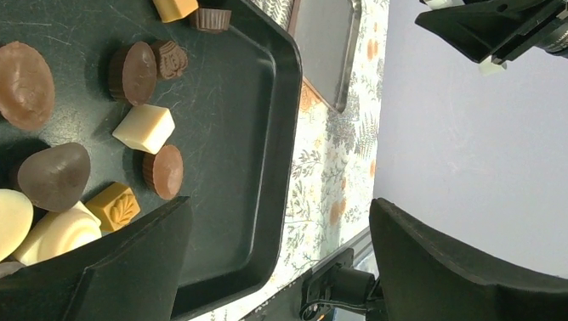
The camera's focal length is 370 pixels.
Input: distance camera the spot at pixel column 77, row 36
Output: About 19.0 centimeters
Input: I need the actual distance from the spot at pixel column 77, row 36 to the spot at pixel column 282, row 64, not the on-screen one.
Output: About 20.9 centimeters
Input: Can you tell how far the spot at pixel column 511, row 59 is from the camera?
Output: About 36.0 centimeters
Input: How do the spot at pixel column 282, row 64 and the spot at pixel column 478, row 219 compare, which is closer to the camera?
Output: The spot at pixel column 282, row 64
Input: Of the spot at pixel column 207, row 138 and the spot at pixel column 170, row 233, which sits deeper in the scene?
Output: The spot at pixel column 207, row 138
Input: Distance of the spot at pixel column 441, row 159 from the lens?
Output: About 77.3 centimeters
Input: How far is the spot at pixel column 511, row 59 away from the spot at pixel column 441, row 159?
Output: About 43.8 centimeters
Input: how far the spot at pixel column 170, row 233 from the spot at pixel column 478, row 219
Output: About 77.4 centimeters
